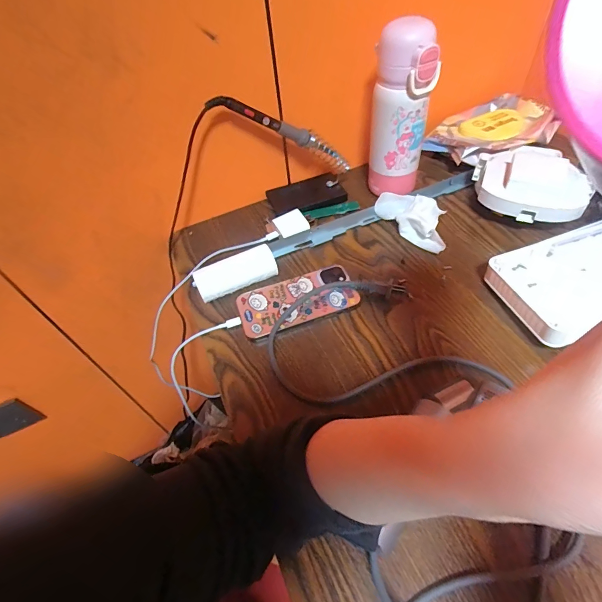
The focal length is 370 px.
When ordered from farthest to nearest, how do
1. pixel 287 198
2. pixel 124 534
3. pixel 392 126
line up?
pixel 287 198, pixel 392 126, pixel 124 534

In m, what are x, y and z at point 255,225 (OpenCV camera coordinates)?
(-0.071, -0.117, 0.565)

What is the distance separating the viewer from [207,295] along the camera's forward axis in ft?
1.528

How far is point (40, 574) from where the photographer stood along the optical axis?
0.738ft

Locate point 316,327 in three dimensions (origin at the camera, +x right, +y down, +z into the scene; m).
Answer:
(0.019, 0.032, 0.435)

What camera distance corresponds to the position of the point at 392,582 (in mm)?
284

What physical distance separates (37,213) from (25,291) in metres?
0.212

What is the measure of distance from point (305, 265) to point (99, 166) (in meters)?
0.288

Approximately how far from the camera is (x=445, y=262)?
479mm

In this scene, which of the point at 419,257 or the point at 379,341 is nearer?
the point at 379,341

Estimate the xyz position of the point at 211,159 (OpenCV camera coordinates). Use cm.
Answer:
(-12.7, -20.2, 52.2)

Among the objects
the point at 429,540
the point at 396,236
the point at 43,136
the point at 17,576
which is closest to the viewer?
the point at 17,576

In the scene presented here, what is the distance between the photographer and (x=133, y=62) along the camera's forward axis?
0.390 meters

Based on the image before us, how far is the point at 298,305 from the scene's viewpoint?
44.5 cm

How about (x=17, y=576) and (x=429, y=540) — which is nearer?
(x=17, y=576)

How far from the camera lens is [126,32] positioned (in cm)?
36.2

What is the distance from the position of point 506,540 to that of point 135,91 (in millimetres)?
582

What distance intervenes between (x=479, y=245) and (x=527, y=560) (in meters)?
0.347

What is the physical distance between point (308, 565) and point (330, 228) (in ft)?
1.315

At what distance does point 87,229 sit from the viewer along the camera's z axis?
52.0 cm

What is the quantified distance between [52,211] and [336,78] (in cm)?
41.2

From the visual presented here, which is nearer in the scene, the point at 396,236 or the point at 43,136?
the point at 43,136

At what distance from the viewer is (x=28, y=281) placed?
569mm
